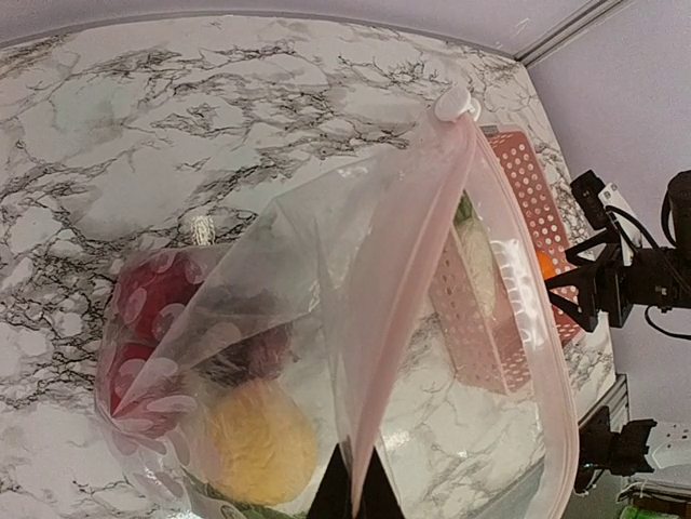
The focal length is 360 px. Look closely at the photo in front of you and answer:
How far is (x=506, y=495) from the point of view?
0.419 metres

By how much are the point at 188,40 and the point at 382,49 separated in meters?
0.272

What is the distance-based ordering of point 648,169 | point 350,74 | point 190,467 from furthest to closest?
point 648,169 → point 350,74 → point 190,467

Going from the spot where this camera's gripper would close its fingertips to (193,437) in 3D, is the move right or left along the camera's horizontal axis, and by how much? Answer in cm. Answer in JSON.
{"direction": "left", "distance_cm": 9.7}

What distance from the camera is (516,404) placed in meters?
0.452

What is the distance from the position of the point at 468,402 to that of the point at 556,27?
28.41 inches

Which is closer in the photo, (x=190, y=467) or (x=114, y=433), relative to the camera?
(x=190, y=467)

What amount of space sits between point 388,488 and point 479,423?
411mm

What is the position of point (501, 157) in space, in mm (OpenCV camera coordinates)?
(214, -156, 477)

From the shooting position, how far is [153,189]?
306mm

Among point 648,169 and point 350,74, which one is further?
point 648,169

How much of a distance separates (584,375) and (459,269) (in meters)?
0.403

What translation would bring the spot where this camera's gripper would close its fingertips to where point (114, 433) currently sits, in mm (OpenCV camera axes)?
(-206, 91, 154)

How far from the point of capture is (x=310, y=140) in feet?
1.268

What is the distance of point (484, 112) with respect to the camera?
1.752 feet

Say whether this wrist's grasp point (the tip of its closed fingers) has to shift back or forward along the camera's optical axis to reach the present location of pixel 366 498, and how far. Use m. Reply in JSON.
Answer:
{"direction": "back", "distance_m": 0.028}

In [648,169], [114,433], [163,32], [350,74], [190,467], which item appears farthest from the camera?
[648,169]

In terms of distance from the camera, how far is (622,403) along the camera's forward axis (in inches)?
23.49

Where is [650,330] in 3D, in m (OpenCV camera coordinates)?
(0.603, 0.129, 0.559)

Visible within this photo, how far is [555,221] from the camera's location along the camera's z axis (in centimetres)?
43.8

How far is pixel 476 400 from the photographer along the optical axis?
0.420m

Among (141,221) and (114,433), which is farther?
(141,221)

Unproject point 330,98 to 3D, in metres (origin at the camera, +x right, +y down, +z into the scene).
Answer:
(-0.026, -0.202, 0.410)

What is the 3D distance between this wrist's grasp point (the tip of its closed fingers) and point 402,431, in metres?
0.309

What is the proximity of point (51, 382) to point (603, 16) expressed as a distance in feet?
3.244

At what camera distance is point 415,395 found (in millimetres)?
384

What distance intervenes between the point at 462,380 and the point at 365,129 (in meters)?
0.323
